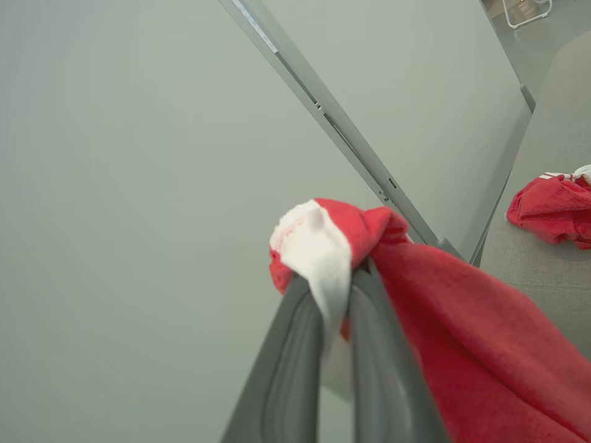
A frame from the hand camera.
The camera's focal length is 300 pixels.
The spot at pixel x=42, y=374 sits 443 mm from the camera.
Looking at the spot at pixel x=180, y=168 and the spot at pixel x=346, y=175, the camera sits closer to the spot at pixel x=180, y=168.
The real-world distance between the spot at pixel x=231, y=214 and the spot at pixel x=61, y=410 is approximately 385 mm.
From the look of it, the spot at pixel x=231, y=214 is 593 mm from the camera.
Between the spot at pixel x=92, y=165 and the spot at pixel x=172, y=170, the distance is 115 mm.
The spot at pixel x=346, y=175 and the spot at pixel x=42, y=374 are 658 mm apart.
